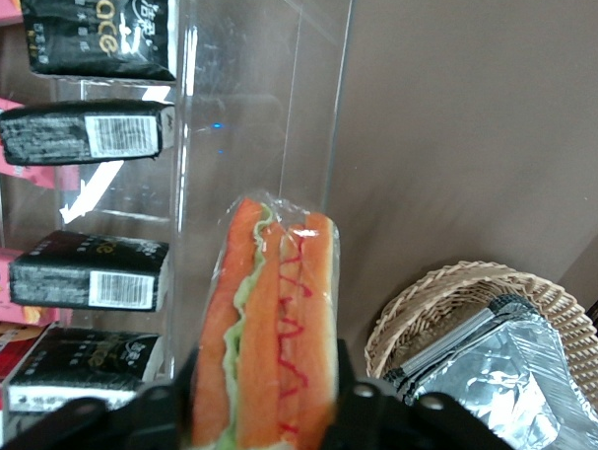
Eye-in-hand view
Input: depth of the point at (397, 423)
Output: 9.7 cm
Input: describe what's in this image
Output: A gripper is at a plastic-wrapped hot dog in a bun, with black and pink packs in a clear plastic holder on the left and a wicker basket holding a silver package on the right.
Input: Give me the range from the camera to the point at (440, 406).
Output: 9.7 cm
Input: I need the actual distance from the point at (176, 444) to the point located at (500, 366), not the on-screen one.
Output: 38.2 cm
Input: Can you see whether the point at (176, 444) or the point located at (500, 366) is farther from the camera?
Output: the point located at (500, 366)
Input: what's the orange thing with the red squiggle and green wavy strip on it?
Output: It's a hot dog in a bun, wrapped in clear plastic.
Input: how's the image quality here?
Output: A bit soft and grainy, with some glare.
